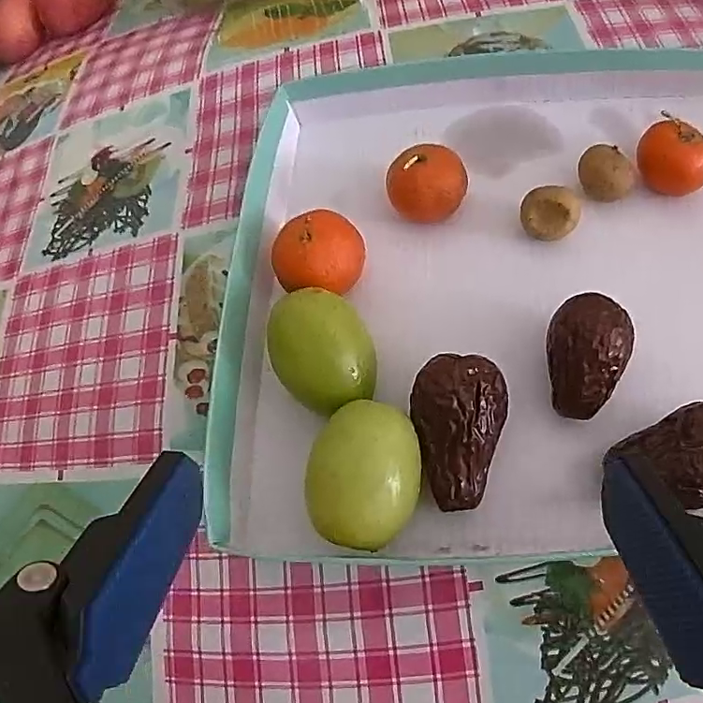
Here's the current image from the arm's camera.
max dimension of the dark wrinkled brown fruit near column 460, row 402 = 5.4 centimeters
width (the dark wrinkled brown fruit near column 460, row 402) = 2.9 centimeters
